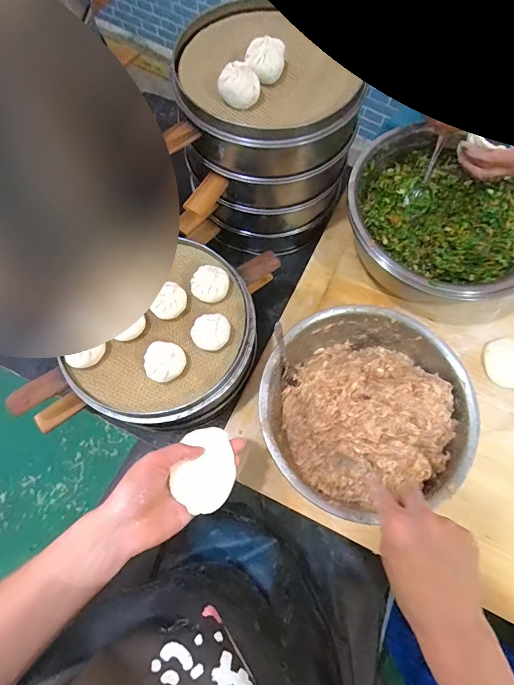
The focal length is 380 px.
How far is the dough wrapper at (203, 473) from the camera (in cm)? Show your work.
Edges: (203, 428), (203, 515)
Actual span ≈ 9.3 cm
Span in the image = 515 - 428 = 87 px
Depth = focal length * actual span / span in the image = 380 * 9.3 / 87 = 40.6 cm
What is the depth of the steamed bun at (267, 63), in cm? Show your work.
Edges: (264, 35), (264, 85)
Actual span ≈ 6.2 cm
Span in the image = 85 - 35 = 50 px
Depth = focal length * actual span / span in the image = 380 * 6.2 / 50 = 47.1 cm
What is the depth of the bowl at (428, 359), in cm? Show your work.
Edges: (258, 417), (480, 417)
Actual span ≈ 29.2 cm
Span in the image = 480 - 258 = 222 px
Depth = focal length * actual span / span in the image = 380 * 29.2 / 222 = 50.0 cm
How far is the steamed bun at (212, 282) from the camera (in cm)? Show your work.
Edges: (190, 284), (229, 284)
Actual span ≈ 5.2 cm
Span in the image = 229 - 190 = 39 px
Depth = focal length * actual span / span in the image = 380 * 5.2 / 39 = 50.7 cm
